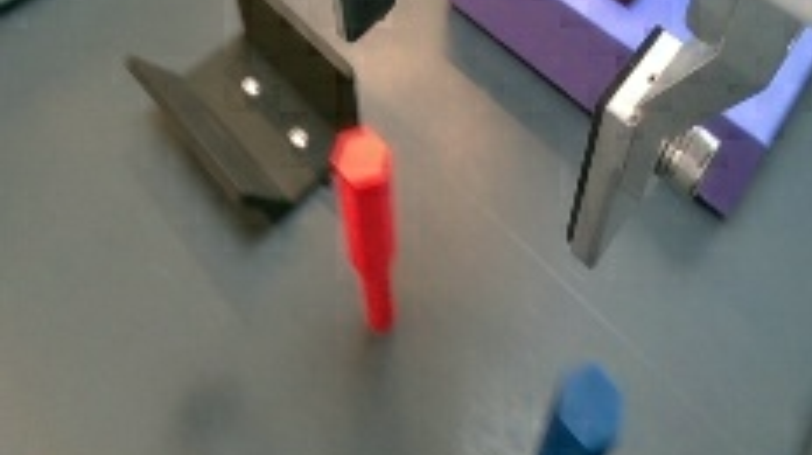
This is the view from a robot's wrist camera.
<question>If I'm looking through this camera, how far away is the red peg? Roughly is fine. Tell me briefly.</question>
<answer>The depth is 22 centimetres.</answer>
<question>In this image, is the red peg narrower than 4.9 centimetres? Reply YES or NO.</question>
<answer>YES</answer>
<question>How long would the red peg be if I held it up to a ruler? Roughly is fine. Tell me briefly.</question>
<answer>I make the red peg about 10 centimetres.</answer>
